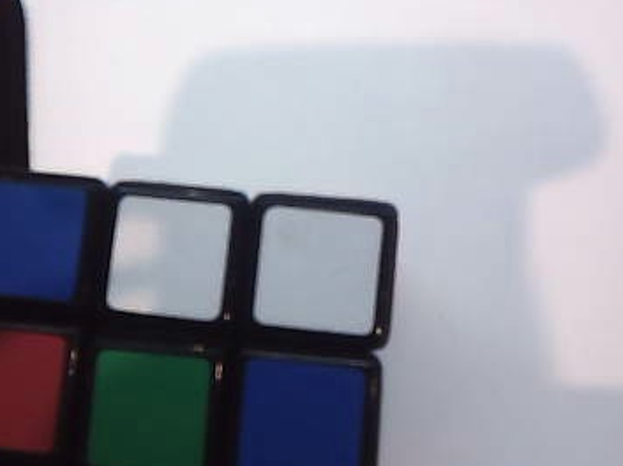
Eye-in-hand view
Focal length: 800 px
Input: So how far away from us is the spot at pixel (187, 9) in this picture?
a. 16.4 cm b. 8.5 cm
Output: a.
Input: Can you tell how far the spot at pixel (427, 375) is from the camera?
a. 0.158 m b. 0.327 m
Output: a.
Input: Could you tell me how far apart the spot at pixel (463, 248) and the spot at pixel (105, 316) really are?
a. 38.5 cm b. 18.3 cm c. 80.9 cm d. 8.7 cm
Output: d.
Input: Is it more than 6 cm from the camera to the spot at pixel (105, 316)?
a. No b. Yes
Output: b.
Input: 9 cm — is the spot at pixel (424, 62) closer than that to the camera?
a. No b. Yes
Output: a.
